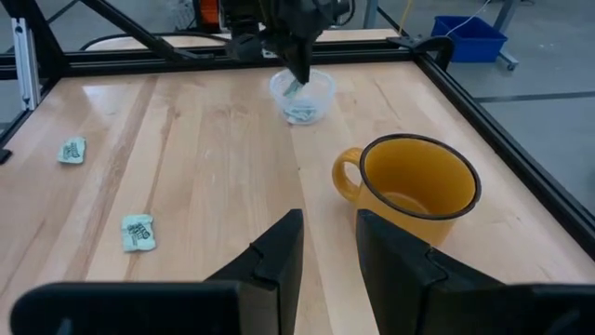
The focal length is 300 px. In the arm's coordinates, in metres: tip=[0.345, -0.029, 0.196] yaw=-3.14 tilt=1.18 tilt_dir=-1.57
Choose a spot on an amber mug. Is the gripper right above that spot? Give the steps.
Amber mug: at (416, 187)
Spot straight below the gripper: below the picture
Error right in the picture ≈ 0.126 m
Error up in the picture ≈ 0.178 m
Picture right, in the arm's axes = (cos(yaw), sin(yaw)) = (cos(-3.14), sin(-3.14)) = (-1.000, -0.002)
Picture up, in the arm's axes = (-sin(yaw), cos(yaw)) = (0.002, -1.000)
Move = error right × picture right + error up × picture up = 0.126 × (-1.000, -0.002) + 0.178 × (0.002, -1.000) = (-0.126, -0.178) m
Target = tip + move = (0.345, -0.029) + (-0.126, -0.178) = (0.219, -0.207) m
Distance to move = √((-0.126)² + (-0.178)²) = 0.218 m
Lined up (within 0.02 m)? 0.218 ≥ 0.02, so no
